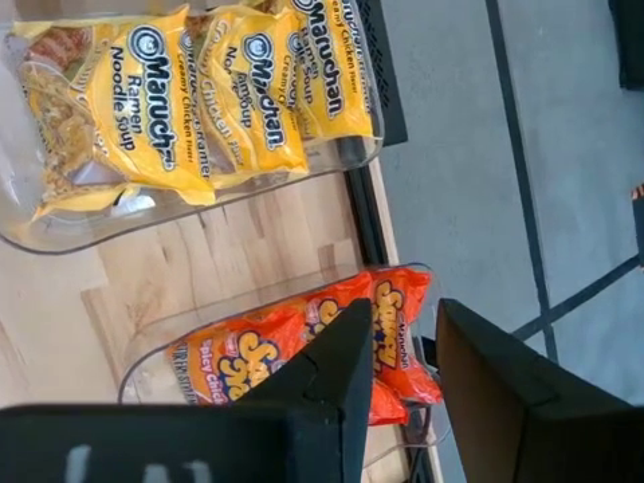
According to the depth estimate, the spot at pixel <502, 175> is 167.5 cm from the camera.
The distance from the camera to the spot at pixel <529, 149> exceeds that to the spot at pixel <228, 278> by 134.3 cm.
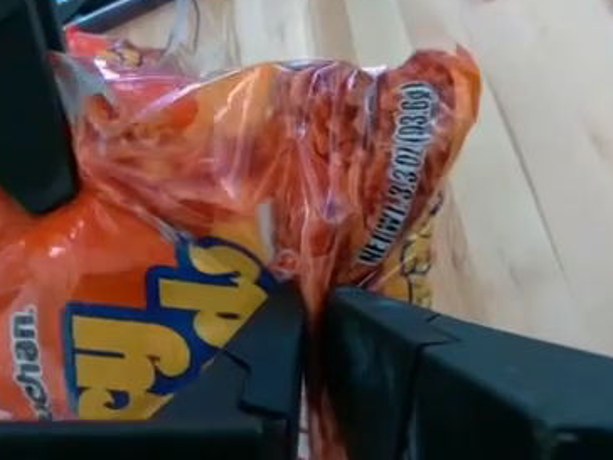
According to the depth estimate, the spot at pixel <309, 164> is 11.7 cm from the camera.
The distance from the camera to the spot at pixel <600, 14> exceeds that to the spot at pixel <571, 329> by 10.5 cm.
